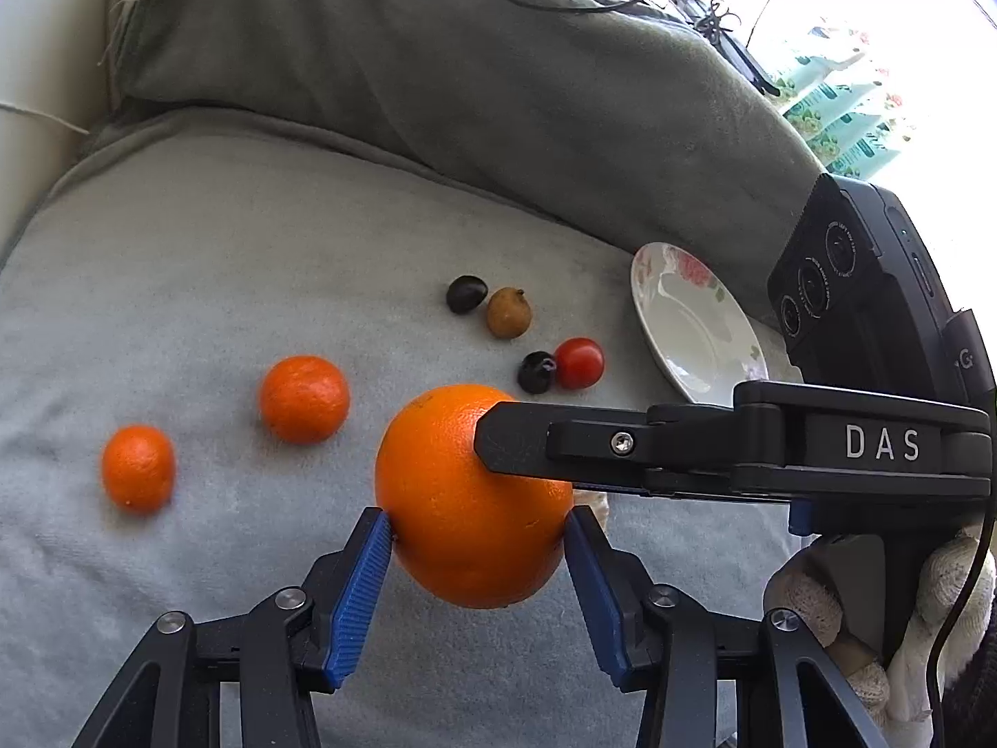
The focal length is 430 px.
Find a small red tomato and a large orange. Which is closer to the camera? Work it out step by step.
Small red tomato: pixel (581, 361), depth ≈ 24.3 cm
Large orange: pixel (478, 534), depth ≈ 10.8 cm
Depths: 10.8 < 24.3
Closer: large orange
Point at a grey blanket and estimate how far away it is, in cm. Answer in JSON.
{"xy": [213, 246], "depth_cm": 19.5}
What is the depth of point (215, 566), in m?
0.144
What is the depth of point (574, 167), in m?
0.271
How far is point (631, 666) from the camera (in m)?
0.061
